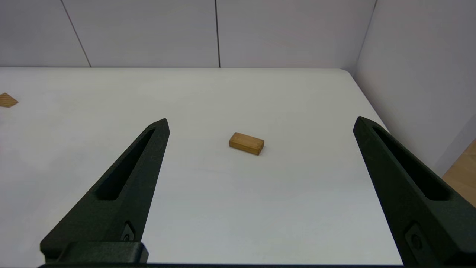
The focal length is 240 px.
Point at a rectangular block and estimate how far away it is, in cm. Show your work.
Location: (243, 142)
Edge pixels: (230, 138), (262, 148)
Span in pixels = √((262 - 230)² + (148 - 138)²) = 34 px
Actual span ≈ 6.3 cm
Distance from the camera = focal length × actual span / span in pixels = 240 × 6.3 / 34 = 44.5 cm
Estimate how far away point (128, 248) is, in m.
0.061
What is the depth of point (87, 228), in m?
0.067
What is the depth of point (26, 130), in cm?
50.0
